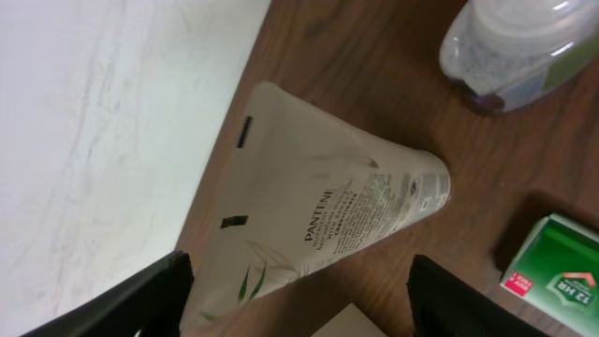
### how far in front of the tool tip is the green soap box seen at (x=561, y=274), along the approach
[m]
0.063

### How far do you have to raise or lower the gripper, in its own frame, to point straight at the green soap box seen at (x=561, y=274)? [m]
down 0.059

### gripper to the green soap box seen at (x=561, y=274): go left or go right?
right

